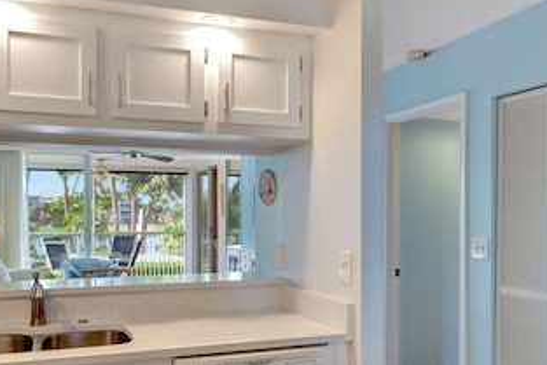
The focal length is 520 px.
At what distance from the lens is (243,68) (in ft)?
7.57

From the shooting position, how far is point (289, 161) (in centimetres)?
267

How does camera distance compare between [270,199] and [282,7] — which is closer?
[282,7]

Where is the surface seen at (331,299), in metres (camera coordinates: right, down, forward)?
(0.24, 0.50, 2.18)

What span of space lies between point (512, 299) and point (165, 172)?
5497 mm

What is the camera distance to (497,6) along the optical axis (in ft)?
9.81

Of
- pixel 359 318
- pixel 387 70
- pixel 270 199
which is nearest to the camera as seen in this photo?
pixel 359 318

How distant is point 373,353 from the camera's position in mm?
2057

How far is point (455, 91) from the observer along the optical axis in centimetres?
344

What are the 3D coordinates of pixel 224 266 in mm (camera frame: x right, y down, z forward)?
(-604, 1021, 6207)

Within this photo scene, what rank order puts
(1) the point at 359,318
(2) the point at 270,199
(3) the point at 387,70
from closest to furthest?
(1) the point at 359,318, (2) the point at 270,199, (3) the point at 387,70

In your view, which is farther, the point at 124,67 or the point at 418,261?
the point at 418,261

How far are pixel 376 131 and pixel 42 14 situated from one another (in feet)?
4.50

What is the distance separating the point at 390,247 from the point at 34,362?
2.87m

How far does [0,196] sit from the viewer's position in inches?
247

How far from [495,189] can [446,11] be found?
41.4 inches

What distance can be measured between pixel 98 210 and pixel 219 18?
213 inches

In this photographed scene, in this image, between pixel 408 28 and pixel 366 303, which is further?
pixel 408 28

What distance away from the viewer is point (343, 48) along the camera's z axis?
2239mm

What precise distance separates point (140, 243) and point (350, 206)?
5613mm

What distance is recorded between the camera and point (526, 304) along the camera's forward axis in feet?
9.66

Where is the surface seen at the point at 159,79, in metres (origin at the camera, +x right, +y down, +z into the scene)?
(-0.47, -0.42, 2.15)

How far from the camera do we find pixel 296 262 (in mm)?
2537
